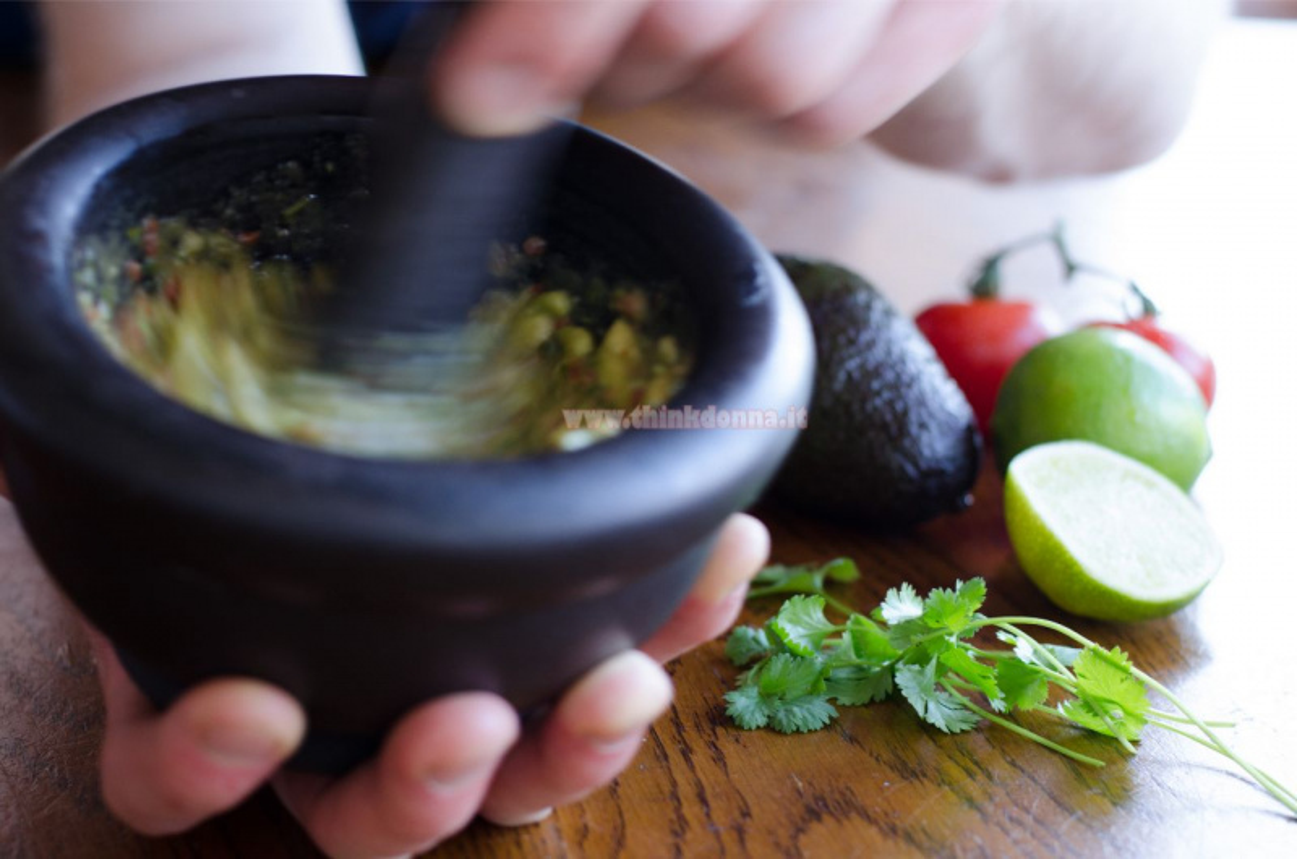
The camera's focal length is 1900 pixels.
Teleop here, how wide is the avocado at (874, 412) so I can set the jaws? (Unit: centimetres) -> Roughly 7 cm.
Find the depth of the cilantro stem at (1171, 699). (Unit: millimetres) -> Roughly 450 mm.
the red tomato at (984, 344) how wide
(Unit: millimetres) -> Roughly 42 mm.
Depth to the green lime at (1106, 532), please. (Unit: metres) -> Roughly 0.51 m.
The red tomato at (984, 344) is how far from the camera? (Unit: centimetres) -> Roughly 59 cm.
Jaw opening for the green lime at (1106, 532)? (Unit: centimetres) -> Roughly 6 cm.
